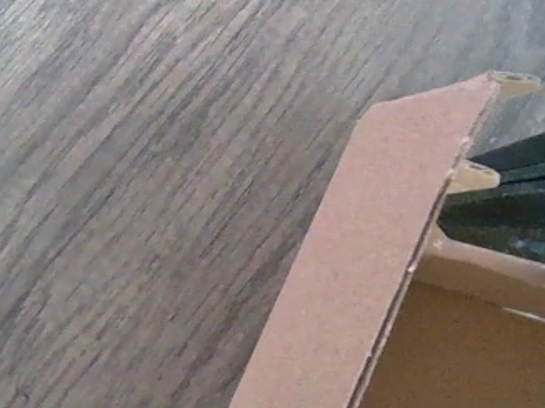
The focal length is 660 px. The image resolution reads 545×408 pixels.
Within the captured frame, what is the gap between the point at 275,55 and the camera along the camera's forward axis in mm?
255

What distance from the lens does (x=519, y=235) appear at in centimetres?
12.7

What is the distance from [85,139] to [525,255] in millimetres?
168

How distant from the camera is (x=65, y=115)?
0.810 ft

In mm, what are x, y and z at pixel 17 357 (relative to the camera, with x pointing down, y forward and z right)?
(57, 235, -94)

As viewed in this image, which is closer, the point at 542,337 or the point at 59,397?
the point at 542,337

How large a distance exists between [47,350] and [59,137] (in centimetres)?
8.0

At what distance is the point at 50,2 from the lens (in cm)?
25.2

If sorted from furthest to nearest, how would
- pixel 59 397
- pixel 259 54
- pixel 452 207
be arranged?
pixel 259 54 > pixel 59 397 > pixel 452 207

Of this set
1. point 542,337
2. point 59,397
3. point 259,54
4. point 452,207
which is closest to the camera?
point 452,207

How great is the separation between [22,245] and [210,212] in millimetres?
71

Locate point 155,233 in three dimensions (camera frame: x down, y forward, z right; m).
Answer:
(0.011, 0.243, -0.044)

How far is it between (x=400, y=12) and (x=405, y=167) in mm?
172

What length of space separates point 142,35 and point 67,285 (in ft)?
0.325

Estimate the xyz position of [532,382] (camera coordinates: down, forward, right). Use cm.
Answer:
(4.4, 16.0, 6.4)

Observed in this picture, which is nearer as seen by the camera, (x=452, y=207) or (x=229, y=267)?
(x=452, y=207)

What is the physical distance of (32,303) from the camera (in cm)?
23.7

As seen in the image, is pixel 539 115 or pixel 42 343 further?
pixel 539 115

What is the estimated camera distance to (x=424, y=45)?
259 mm

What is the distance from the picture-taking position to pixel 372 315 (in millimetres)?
90

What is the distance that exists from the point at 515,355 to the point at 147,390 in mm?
133

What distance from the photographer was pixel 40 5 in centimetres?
25.2

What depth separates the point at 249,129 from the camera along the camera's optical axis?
9.86 inches
